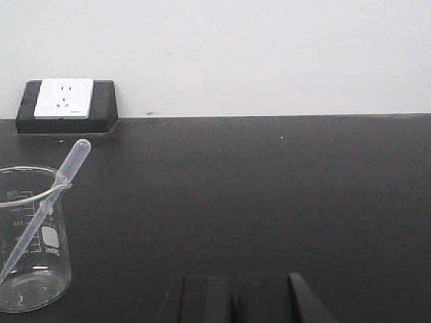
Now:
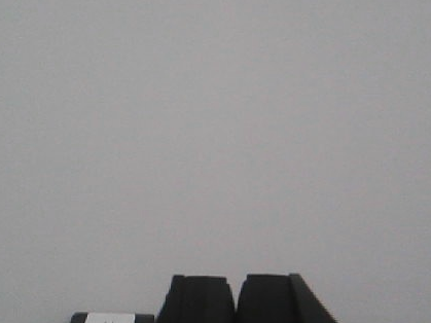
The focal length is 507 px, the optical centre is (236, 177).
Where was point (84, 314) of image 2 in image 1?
[39, 81]
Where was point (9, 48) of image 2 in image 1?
out of view
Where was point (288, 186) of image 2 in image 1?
out of view
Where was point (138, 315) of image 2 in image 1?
[96, 81]
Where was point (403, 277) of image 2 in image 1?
[373, 31]
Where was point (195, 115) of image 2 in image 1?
out of view
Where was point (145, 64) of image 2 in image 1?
out of view
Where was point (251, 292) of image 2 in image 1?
on the gripper
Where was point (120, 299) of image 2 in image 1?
[76, 65]
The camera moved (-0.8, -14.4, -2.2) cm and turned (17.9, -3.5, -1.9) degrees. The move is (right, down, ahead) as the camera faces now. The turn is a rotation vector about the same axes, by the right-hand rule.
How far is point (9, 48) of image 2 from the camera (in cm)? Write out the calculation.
Same point in image 1: out of view, so can't triangulate
Estimated depth ≈ 90.4 cm
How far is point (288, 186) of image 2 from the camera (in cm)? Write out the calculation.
Same point in image 1: out of view, so can't triangulate
Estimated depth ≈ 91.5 cm
